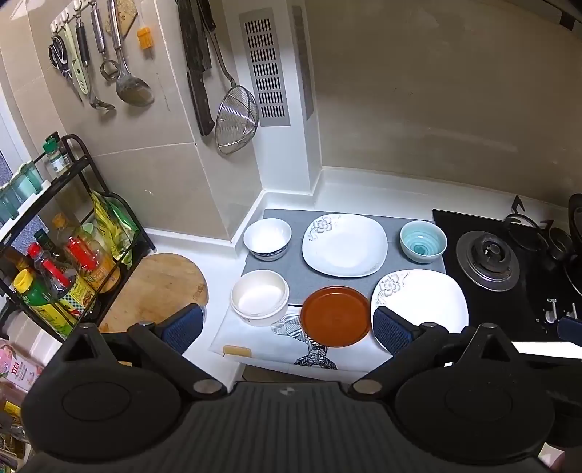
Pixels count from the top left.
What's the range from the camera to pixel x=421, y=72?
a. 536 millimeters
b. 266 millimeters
a
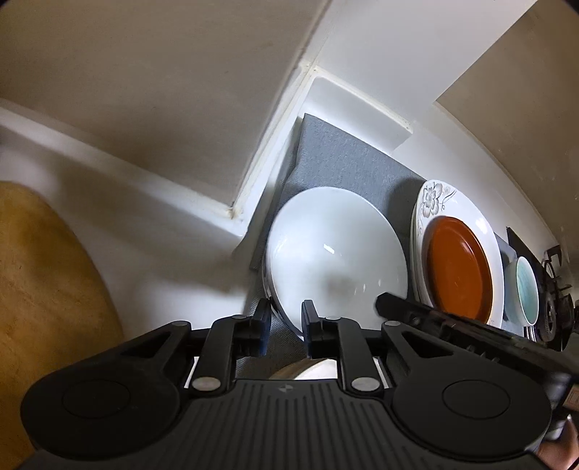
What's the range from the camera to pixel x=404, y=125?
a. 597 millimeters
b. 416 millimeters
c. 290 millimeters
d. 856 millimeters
c
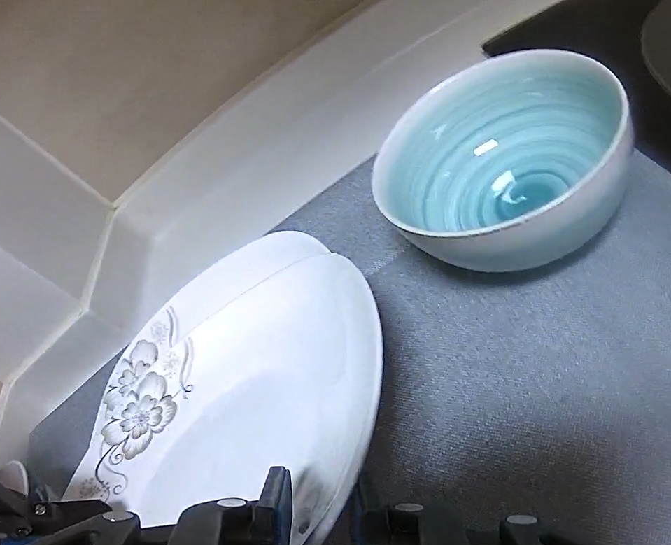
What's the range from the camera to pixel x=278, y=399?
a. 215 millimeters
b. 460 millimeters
a
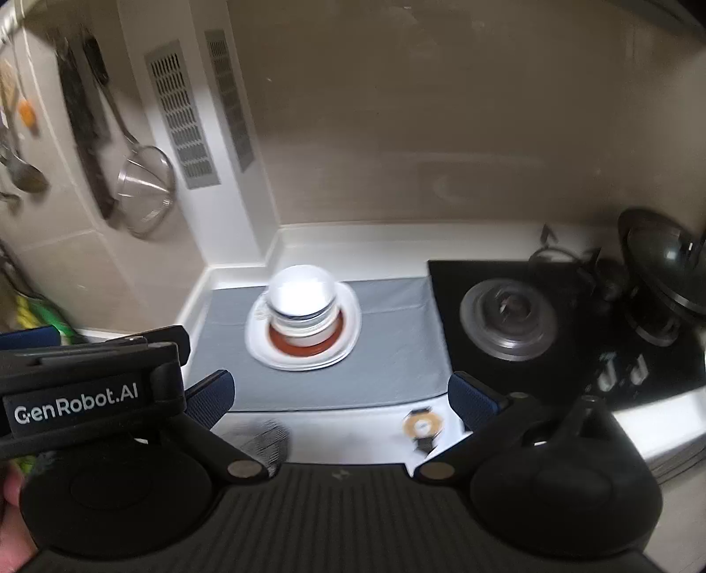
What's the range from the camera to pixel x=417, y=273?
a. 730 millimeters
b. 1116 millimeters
a
